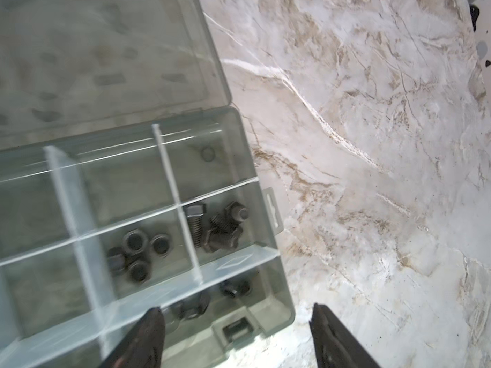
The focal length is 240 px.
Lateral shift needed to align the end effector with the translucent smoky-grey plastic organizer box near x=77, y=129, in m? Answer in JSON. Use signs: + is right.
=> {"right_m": -0.148}
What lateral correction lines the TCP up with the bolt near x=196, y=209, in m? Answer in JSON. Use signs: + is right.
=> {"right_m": -0.039}
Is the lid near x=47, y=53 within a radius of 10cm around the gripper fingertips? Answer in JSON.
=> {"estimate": false}
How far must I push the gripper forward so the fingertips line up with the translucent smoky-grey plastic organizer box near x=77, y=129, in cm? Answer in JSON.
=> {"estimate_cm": 15.8}
